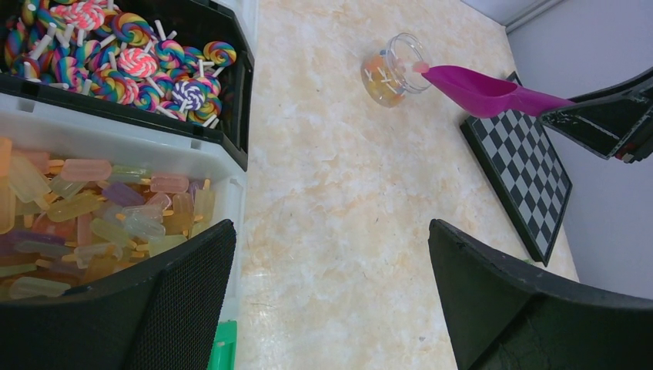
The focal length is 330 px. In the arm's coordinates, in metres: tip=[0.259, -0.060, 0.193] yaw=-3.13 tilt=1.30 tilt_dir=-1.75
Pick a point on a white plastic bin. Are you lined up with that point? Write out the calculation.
White plastic bin: pixel (61, 131)
Spot straight below the gripper: (214, 269)
Offset right in the image ≈ -0.118 m
Offset up in the image ≈ 0.063 m
Image right, in the arm's axes = (cos(yaw), sin(yaw)) = (cos(-3.13), sin(-3.13)) = (-1.000, -0.012)
Image up, in the arm's axes = (-sin(yaw), cos(yaw)) = (0.012, -1.000)
Move = offset right × image right + offset up × image up = -0.118 × (-1.000, -0.012) + 0.063 × (0.012, -1.000) = (0.119, -0.062) m
Goal = tip + move = (0.259, -0.060) + (0.119, -0.062) = (0.378, -0.122) m
Distance to move = √(0.119² + (-0.062)²) = 0.134 m
Lined up (within 0.02 m)? 0.134 ≥ 0.02, so no
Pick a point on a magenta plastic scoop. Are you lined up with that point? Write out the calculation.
Magenta plastic scoop: pixel (486, 95)
Spot straight below the gripper: (214, 269)
Offset right in the image ≈ 0.257 m
Offset up in the image ≈ 0.209 m
Image right, in the arm's axes = (cos(yaw), sin(yaw)) = (cos(-3.13), sin(-3.13)) = (-1.000, -0.012)
Image up, in the arm's axes = (-sin(yaw), cos(yaw)) = (0.012, -1.000)
Move = offset right × image right + offset up × image up = 0.257 × (-1.000, -0.012) + 0.209 × (0.012, -1.000) = (-0.254, -0.212) m
Goal = tip + move = (0.259, -0.060) + (-0.254, -0.212) = (0.005, -0.272) m
Distance to move = √((-0.254)² + (-0.212)²) = 0.331 m
Lined up (within 0.02 m)? 0.331 ≥ 0.02, so no
